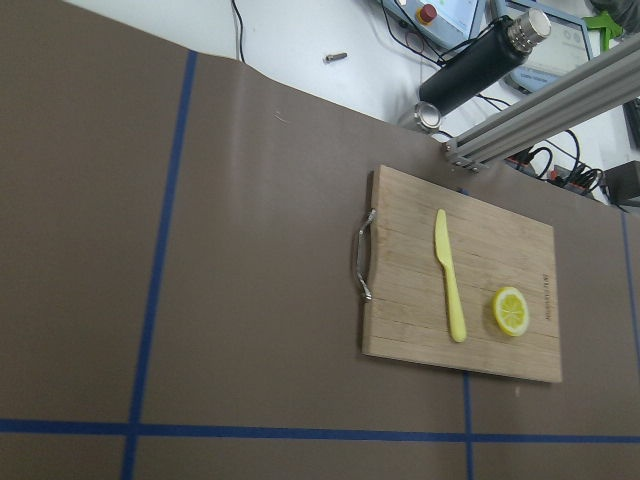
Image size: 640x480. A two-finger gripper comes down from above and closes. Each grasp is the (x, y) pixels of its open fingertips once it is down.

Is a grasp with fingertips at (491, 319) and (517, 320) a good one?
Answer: No

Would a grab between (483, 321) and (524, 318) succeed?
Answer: Yes

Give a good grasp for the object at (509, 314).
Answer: [[498, 281], [509, 343]]

